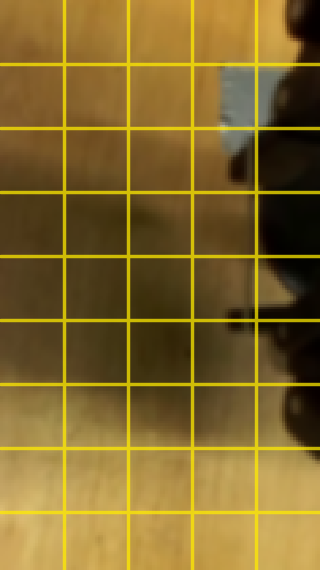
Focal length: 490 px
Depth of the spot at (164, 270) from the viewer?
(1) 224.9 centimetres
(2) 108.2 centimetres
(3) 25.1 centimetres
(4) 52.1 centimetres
(3)
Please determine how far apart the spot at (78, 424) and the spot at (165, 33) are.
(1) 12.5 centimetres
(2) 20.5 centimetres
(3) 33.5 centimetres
(2)
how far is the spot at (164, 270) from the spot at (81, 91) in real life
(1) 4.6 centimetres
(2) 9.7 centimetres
(2)
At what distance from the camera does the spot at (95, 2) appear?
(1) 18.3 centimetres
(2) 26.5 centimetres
(2)
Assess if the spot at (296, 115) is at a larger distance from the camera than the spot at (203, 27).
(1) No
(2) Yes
(1)
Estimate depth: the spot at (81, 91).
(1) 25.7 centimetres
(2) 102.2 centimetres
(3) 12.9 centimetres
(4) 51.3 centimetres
(1)
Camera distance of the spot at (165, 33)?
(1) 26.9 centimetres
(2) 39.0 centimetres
(1)
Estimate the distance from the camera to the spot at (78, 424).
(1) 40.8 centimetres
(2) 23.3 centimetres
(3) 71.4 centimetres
(2)
